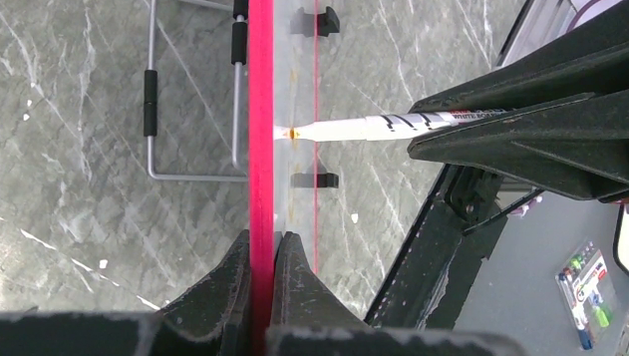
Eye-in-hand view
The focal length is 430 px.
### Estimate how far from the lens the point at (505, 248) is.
The camera is separated from the point at (505, 248) by 22.8 in.

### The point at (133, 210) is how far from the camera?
Along the camera's viewing axis, the point at (133, 210) is 13.2 in out.

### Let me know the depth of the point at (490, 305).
The image puts the point at (490, 305) at a depth of 22.1 in.

